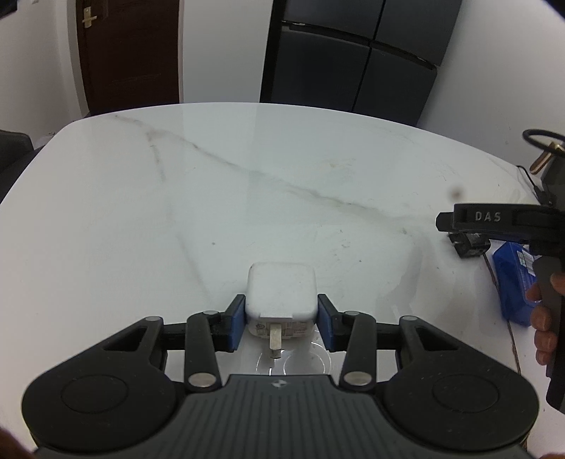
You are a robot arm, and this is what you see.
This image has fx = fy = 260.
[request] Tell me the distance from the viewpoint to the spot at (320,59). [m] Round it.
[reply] 0.92 metres.
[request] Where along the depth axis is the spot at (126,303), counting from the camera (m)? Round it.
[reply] 0.16 metres.
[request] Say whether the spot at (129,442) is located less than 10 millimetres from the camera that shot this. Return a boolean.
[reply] False
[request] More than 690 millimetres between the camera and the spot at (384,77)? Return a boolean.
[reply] True
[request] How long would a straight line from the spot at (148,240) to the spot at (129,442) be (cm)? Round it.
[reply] 18 centimetres.
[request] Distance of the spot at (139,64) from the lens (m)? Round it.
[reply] 1.40 metres.
